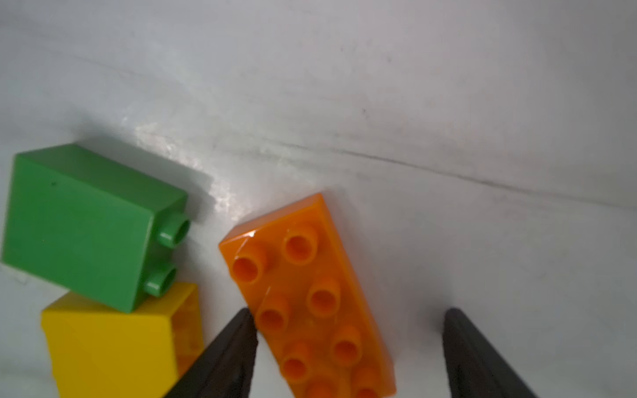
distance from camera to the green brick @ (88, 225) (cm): 8.7
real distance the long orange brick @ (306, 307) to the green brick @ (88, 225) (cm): 6.2
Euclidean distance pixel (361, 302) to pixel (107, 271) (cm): 7.2
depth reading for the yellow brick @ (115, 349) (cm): 9.9
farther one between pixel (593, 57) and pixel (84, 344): pixel (84, 344)
